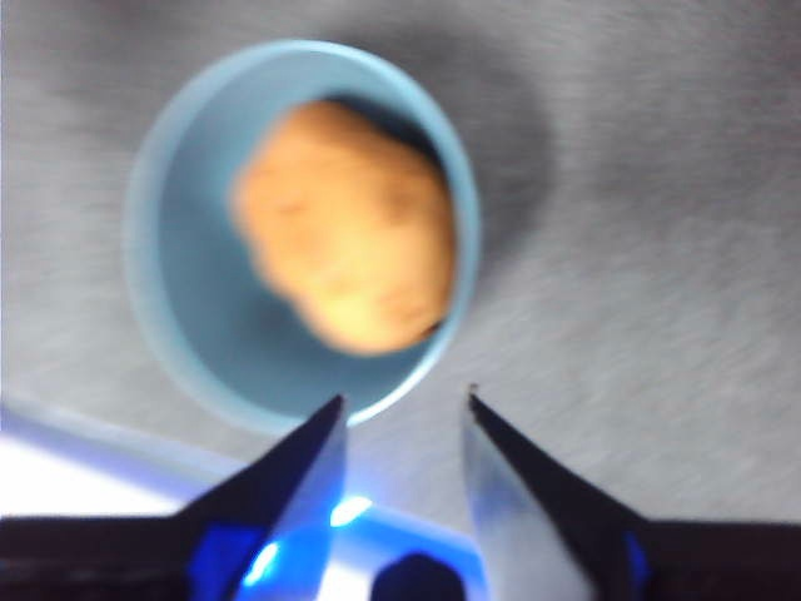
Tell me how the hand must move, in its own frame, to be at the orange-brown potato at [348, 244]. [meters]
Left 0.019 m, up 0.025 m and forward 0.055 m
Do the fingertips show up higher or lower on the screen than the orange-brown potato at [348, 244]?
Lower
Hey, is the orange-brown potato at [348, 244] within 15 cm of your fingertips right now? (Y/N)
Y
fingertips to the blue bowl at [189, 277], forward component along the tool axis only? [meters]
Around 0.088 m
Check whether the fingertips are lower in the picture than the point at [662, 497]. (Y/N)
N
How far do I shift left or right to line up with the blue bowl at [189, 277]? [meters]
Left 0.083 m
